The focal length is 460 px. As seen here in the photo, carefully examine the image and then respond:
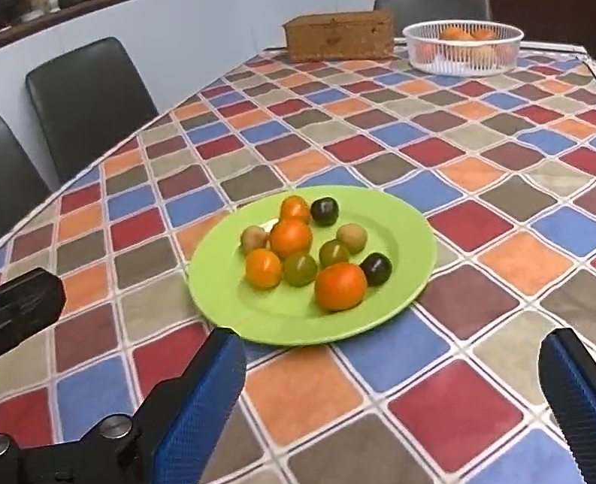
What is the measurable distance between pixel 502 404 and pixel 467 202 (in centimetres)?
25.4

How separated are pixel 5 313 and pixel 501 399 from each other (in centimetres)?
28.1

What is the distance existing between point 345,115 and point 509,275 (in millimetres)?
441

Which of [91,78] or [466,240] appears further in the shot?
[91,78]

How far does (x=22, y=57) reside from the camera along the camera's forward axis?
1003 mm

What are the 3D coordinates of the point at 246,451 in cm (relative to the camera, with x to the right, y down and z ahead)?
(-3.8, 13.5, 27.9)

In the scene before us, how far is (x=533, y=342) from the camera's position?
303 mm

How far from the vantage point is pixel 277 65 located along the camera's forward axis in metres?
1.07

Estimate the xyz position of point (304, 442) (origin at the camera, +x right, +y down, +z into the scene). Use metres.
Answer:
(0.000, 0.128, 0.278)

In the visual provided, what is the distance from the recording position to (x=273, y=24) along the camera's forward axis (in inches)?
81.06

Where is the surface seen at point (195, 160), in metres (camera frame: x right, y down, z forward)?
(-0.154, -0.116, 0.667)

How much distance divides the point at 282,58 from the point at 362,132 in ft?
1.92

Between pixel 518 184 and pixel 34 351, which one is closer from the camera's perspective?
pixel 34 351

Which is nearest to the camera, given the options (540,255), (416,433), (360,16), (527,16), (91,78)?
(416,433)

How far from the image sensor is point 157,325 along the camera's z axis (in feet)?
1.28

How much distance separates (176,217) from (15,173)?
62.0 centimetres

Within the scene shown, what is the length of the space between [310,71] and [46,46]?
76.5 centimetres

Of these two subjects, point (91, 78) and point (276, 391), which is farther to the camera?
point (91, 78)

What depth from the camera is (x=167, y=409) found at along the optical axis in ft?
0.30

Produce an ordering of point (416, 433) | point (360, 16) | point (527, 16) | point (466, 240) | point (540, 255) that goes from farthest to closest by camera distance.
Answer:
point (527, 16)
point (360, 16)
point (466, 240)
point (540, 255)
point (416, 433)

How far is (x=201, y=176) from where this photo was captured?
61.6cm

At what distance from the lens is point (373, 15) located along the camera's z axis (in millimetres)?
997

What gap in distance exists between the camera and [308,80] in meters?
0.92
